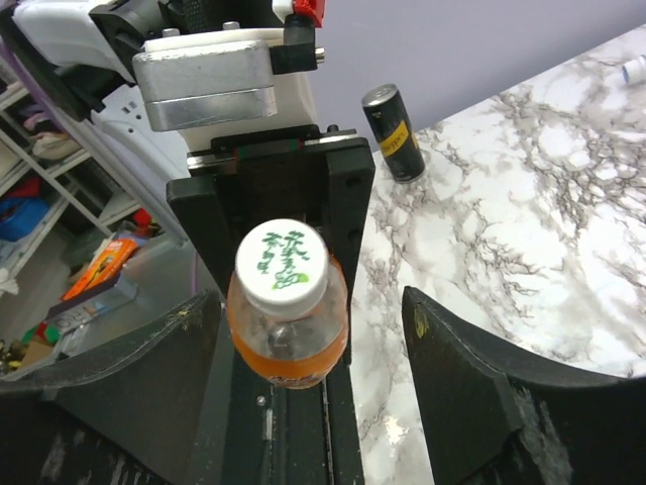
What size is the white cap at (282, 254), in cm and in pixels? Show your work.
Real size: about 3.2 cm
Opposite edges: (276, 315), (286, 219)
Size in pixels = sqrt((286 - 276)^2 + (315 - 219)^2) = 97 px
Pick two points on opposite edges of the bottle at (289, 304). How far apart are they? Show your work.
Real size: about 5.2 cm
Opposite edges: (227, 304), (345, 304)
Size in pixels = 345 - 227 = 118 px
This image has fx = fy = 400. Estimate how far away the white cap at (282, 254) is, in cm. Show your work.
Distance = focal length * real size / size in pixels = 400 * 3.2 / 97 = 13.2 cm
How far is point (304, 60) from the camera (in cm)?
13.0
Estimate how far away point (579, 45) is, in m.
0.687
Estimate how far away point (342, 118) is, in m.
0.742
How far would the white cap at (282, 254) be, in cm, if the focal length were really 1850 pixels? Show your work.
Distance = focal length * real size / size in pixels = 1850 * 3.2 / 97 = 61.0 cm
